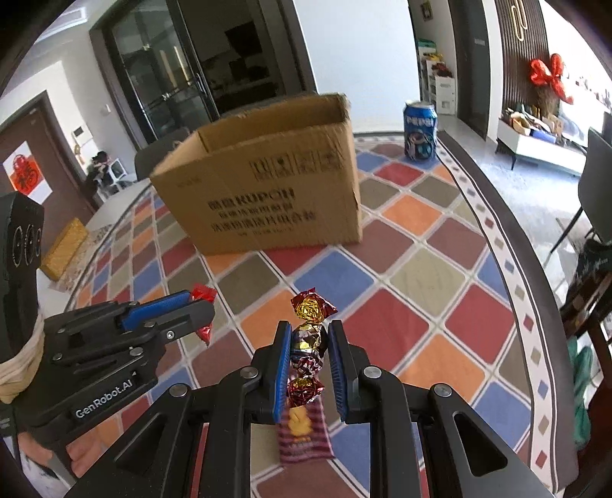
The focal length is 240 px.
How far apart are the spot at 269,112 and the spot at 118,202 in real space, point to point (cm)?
87.2 centimetres
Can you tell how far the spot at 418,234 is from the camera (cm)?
27.0 centimetres
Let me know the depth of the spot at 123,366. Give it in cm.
6.6 centimetres
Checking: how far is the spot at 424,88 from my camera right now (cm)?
254.9 centimetres
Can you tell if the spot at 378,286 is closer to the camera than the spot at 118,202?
Yes
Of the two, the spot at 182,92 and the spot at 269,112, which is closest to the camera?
The spot at 269,112
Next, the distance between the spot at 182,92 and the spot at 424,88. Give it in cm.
333.3 centimetres
